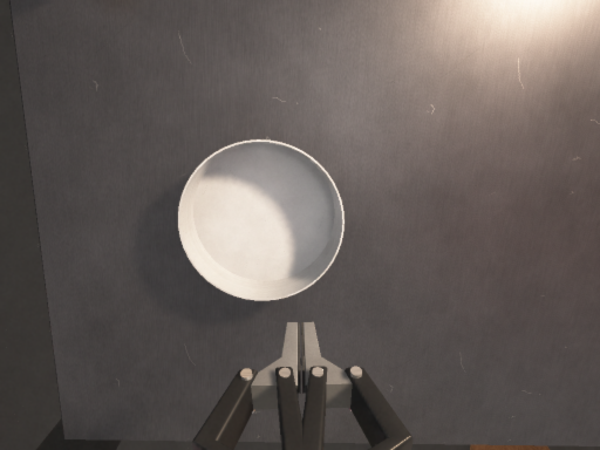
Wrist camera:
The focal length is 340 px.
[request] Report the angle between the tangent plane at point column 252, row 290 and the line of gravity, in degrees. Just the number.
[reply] 2
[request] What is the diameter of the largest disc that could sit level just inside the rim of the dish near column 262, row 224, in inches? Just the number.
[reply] 4.1
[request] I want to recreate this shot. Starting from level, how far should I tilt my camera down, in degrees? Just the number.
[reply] 76
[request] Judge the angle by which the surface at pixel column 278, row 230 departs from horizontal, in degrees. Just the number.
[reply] 0
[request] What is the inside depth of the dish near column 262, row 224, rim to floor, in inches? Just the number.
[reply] 1.1
